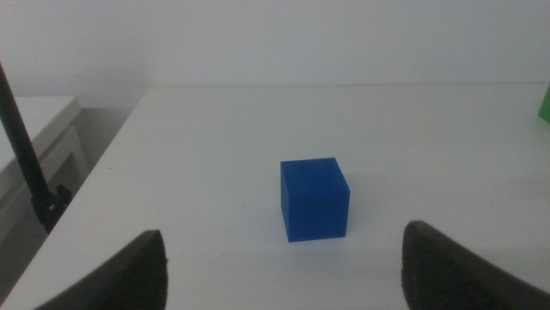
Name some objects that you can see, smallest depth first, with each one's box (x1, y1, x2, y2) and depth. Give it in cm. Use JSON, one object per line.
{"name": "blue cube", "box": [280, 158, 351, 242], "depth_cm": 30.8}
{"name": "black metal pole", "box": [0, 64, 72, 233], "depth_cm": 46.2}
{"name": "green block", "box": [538, 85, 550, 123], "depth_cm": 52.1}
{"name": "white cabinet", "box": [0, 96, 89, 302], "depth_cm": 53.7}

